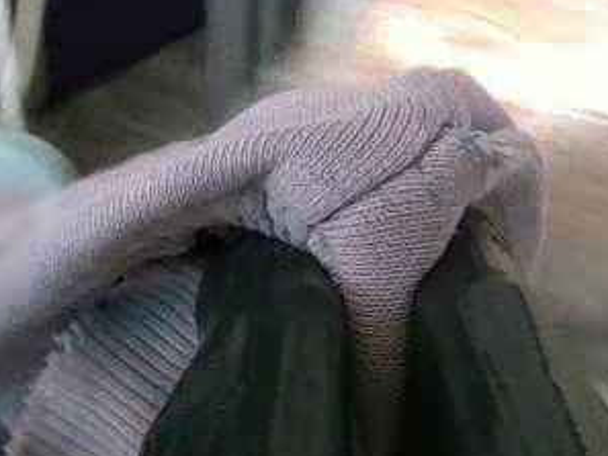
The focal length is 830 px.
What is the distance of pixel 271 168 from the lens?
8.2 cm

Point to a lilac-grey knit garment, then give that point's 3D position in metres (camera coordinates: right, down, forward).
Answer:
(353, 176), at (0.005, -0.005, 0.078)

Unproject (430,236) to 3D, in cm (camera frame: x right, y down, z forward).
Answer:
(1.2, 0.1, 7.8)

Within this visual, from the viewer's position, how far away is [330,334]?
0.069 meters

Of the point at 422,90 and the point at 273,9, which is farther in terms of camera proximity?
the point at 273,9

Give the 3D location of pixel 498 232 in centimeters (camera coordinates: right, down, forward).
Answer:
(2.0, 0.0, 8.8)

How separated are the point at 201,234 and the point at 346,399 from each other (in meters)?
0.027

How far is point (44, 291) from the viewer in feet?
0.292

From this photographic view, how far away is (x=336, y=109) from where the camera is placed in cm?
8.2

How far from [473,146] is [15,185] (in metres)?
0.330

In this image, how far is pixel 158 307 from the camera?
89 millimetres

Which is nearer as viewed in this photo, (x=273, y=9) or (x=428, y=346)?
(x=428, y=346)

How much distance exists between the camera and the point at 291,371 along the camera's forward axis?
65 millimetres

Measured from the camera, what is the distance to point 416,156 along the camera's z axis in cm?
8.0

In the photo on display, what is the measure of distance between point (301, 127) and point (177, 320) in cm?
2.5

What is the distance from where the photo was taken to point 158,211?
0.087 metres
